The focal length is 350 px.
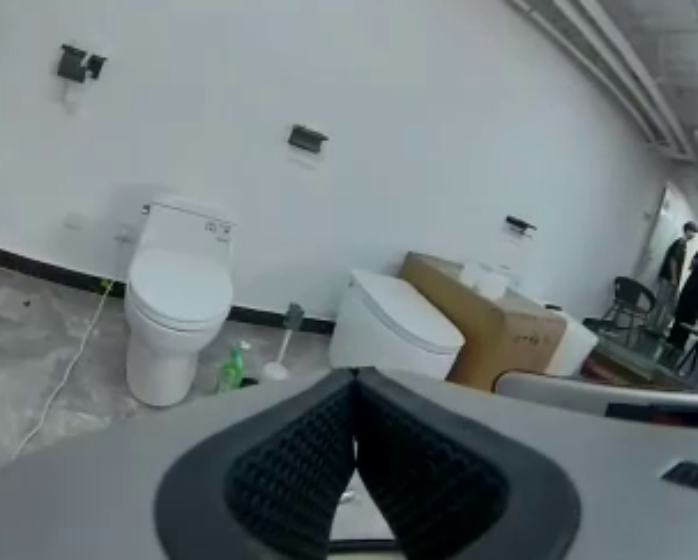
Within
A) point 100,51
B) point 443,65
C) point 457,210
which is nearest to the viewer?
point 100,51

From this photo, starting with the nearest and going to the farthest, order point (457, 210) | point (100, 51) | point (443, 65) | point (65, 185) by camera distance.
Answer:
1. point (100, 51)
2. point (65, 185)
3. point (443, 65)
4. point (457, 210)

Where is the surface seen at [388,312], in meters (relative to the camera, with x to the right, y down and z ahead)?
(0.164, 0.138, 1.493)

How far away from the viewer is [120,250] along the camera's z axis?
1538 millimetres

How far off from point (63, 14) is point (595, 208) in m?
4.25

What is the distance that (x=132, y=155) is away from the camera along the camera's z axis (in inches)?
54.46

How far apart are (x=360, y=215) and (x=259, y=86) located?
0.90 meters

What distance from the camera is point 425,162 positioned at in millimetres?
1995

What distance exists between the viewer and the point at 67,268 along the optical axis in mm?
1466

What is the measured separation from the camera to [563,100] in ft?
7.51

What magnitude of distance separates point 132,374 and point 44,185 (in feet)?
3.22

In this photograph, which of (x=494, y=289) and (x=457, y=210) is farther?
(x=457, y=210)

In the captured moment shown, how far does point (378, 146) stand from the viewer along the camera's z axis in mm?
1837

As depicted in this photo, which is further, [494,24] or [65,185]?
[494,24]

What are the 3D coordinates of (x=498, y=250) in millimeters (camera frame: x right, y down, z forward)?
(1142, -200, 2554)

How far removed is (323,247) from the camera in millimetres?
1959

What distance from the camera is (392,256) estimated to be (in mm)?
2168

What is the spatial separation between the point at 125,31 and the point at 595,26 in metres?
2.91

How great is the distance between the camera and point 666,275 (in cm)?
438.5

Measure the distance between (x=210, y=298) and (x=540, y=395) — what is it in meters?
1.09

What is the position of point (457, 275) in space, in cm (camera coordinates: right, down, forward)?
(57.8, -1.3, 184.6)

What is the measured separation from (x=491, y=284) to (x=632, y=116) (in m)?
3.04
